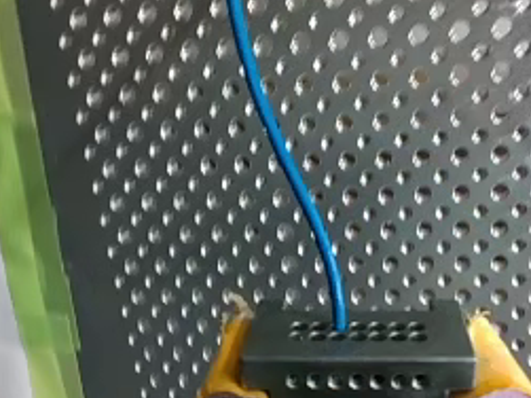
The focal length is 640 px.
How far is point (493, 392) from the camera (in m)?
0.113
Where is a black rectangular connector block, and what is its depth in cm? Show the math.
Position in the image: (398, 360)
Edge pixels: (244, 353), (472, 353)
Size in pixels = 472 - 244 = 228 px
Real size ≈ 4.0 cm
Distance = focal length × real size / size in pixels = 640 × 4.0 / 228 = 11.2 cm
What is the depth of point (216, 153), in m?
0.356
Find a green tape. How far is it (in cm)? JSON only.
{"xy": [32, 225], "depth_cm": 39.5}
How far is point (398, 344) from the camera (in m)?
0.112
